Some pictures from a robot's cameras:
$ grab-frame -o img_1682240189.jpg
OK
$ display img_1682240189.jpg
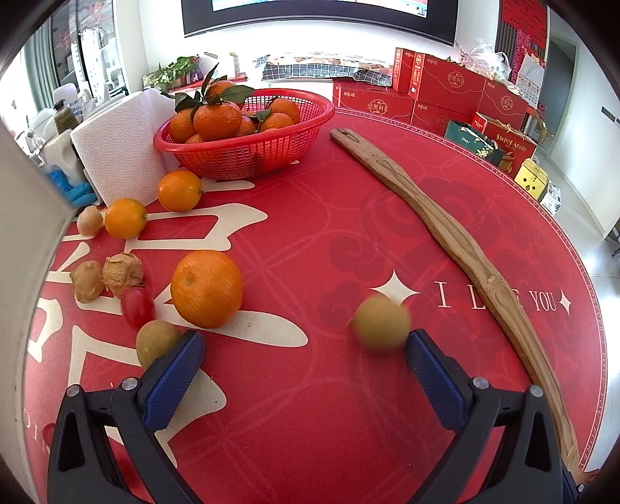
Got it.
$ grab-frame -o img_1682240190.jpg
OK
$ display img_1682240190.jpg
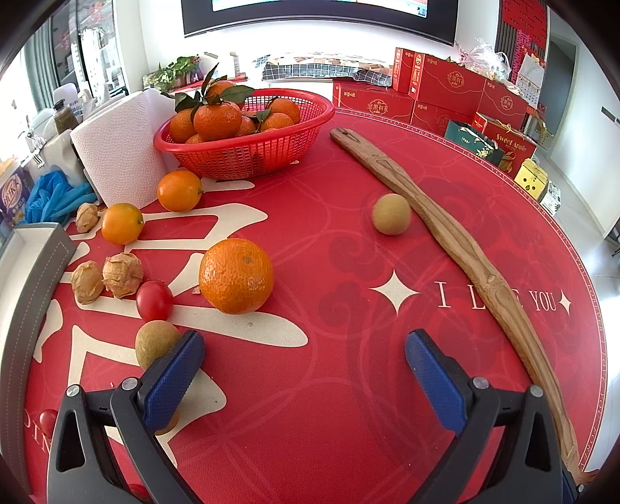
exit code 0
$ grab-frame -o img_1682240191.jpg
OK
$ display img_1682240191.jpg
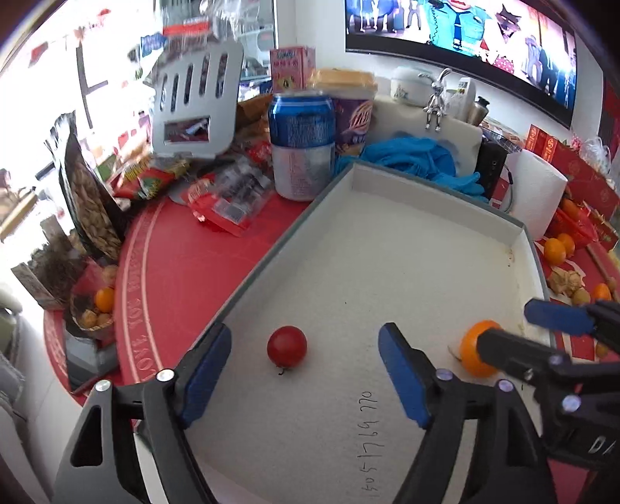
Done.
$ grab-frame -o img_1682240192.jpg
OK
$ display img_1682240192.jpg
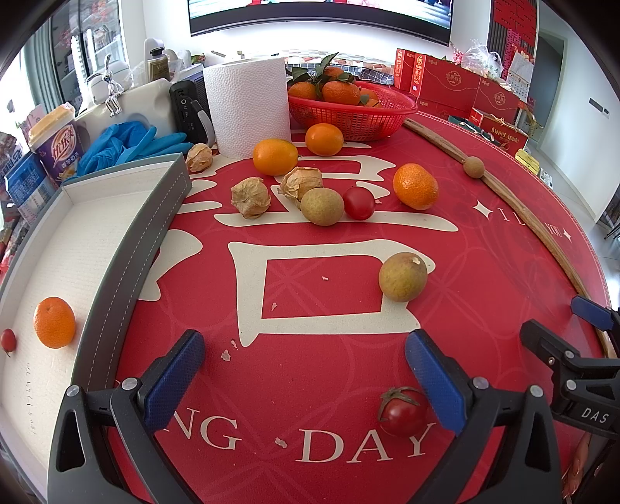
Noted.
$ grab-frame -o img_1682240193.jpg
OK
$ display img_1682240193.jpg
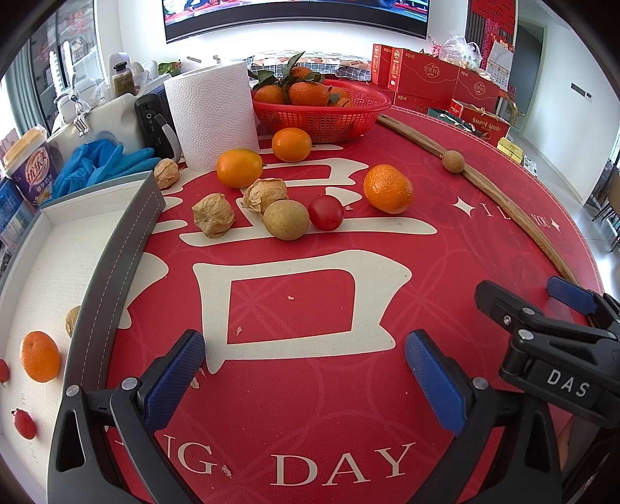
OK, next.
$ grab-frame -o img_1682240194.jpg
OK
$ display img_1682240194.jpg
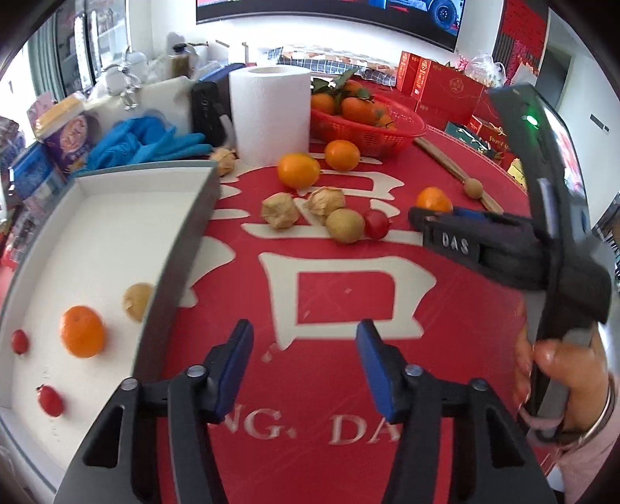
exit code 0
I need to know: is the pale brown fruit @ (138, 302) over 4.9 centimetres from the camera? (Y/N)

Y

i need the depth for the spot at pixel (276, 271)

Approximately 16.0 centimetres.

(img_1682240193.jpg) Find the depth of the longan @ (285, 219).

The camera is 13.3 centimetres from the longan @ (285, 219).

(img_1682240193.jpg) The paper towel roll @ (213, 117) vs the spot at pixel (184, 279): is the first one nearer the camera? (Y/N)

N

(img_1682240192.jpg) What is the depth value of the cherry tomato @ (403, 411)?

Approximately 8.1 centimetres.

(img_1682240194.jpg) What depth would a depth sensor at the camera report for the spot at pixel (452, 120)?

It's 103.4 centimetres away.

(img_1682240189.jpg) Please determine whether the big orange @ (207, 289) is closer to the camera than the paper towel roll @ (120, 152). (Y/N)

Y

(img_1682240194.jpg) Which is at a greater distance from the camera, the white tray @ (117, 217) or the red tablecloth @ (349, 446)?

The white tray is further away.

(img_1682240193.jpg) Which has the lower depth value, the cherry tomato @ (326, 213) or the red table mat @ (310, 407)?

That's the red table mat.

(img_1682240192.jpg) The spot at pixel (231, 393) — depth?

Around 9.6 centimetres.

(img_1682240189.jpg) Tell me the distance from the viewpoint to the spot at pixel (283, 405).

I'd estimate 9.4 centimetres.

